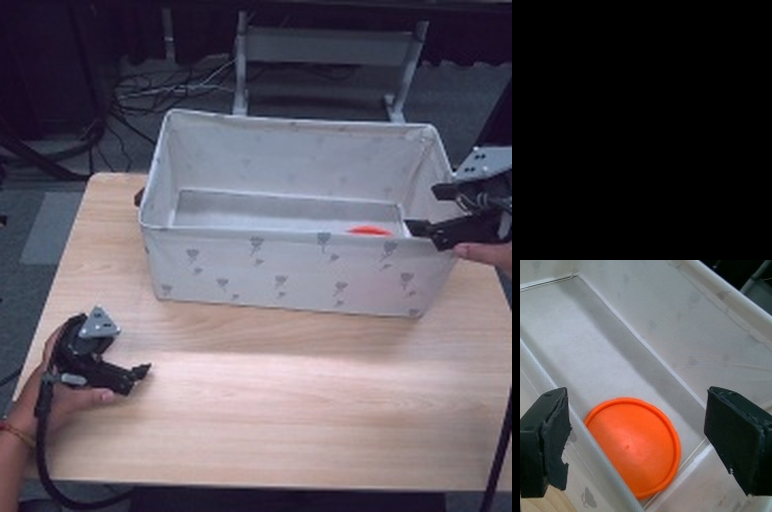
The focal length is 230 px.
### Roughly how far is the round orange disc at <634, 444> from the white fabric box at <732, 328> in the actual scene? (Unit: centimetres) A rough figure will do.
Estimated: 22 cm.

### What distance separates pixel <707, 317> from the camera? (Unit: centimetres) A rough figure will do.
Around 35 cm.

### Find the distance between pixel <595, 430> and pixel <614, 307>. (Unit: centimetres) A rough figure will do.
27 cm or so.

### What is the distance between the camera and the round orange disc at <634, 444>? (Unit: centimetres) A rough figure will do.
The camera is 34 cm from the round orange disc at <634, 444>.

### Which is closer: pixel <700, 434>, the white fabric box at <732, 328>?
That's the white fabric box at <732, 328>.

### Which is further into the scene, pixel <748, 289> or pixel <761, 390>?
Pixel <748, 289>, I'd say.

